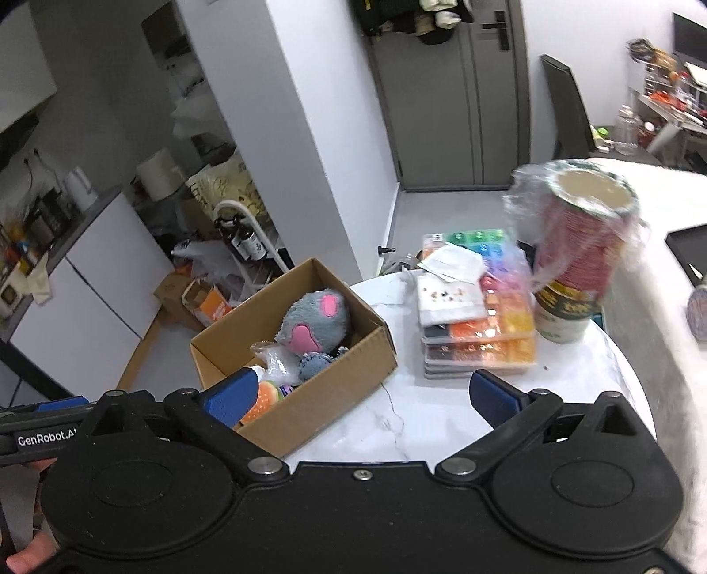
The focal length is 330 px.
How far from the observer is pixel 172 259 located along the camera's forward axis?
1717 mm

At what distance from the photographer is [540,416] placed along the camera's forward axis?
2.86 inches

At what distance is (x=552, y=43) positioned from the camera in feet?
3.383

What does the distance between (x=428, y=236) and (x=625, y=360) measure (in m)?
0.329

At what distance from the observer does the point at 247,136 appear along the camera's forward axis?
0.831 m

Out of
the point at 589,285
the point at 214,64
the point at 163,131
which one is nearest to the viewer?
the point at 589,285

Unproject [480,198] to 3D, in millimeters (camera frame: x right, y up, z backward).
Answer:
(661, 524, -1734)

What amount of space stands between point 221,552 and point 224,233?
1165mm

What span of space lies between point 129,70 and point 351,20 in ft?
4.586

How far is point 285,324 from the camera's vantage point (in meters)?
0.376

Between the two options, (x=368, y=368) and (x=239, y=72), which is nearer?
(x=368, y=368)

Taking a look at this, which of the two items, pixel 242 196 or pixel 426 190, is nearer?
pixel 242 196

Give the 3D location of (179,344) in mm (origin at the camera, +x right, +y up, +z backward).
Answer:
(-954, -276, -1502)

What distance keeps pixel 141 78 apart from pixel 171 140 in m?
0.489

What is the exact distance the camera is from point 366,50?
1.303 metres

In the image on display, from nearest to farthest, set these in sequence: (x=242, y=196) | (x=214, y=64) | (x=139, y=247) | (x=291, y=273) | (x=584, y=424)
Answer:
(x=584, y=424)
(x=291, y=273)
(x=214, y=64)
(x=242, y=196)
(x=139, y=247)

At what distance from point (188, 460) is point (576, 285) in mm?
346

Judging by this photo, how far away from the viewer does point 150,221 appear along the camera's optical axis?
1613 mm

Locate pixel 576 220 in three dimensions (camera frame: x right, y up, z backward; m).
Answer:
(0.184, 0.061, -0.237)

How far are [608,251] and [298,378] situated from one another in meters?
0.369

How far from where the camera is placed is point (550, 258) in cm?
26.9

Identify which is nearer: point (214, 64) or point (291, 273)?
point (291, 273)

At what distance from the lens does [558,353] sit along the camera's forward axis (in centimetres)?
35.4
